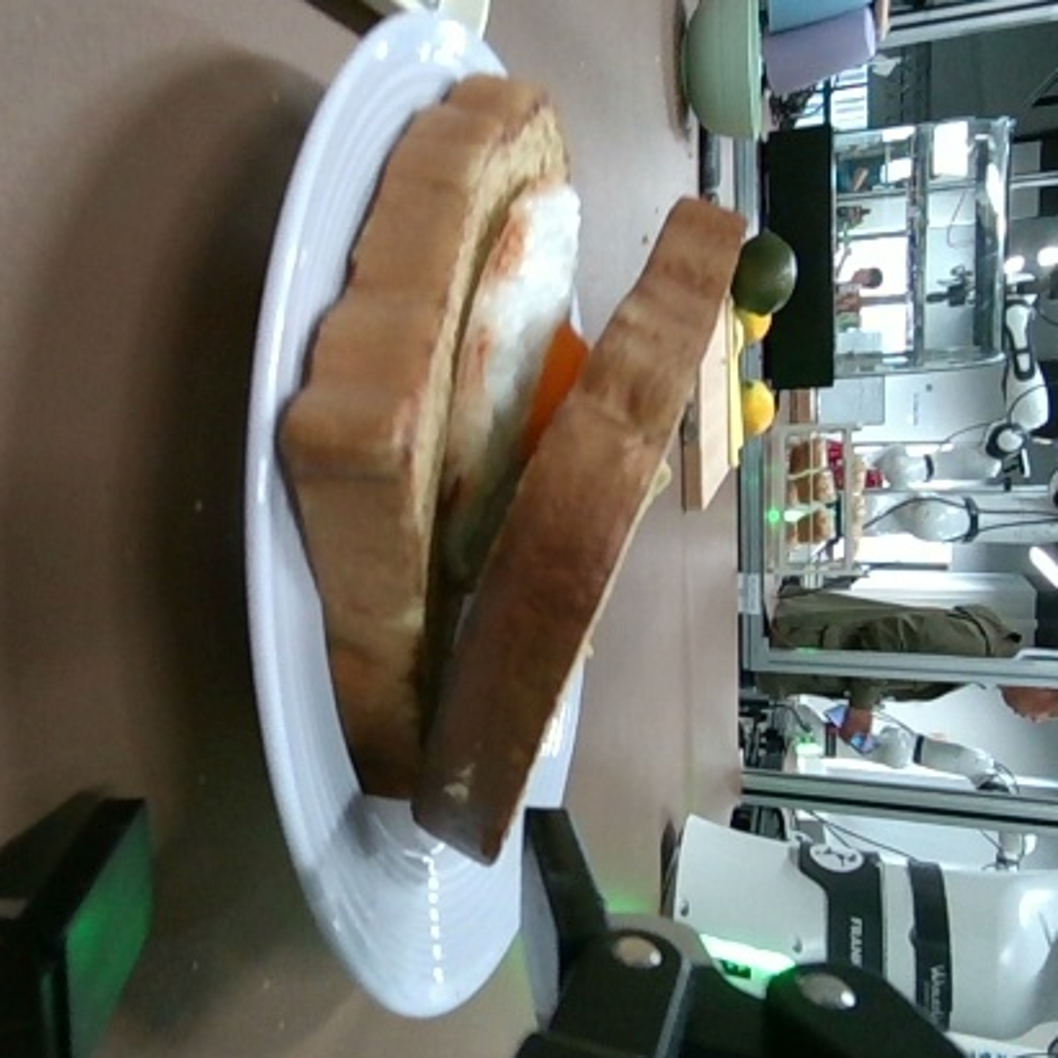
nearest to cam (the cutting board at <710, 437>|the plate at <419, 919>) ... plate
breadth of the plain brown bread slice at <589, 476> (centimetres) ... 1.9
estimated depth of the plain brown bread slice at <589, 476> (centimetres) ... 16.3
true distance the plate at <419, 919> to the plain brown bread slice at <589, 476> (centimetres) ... 10.3
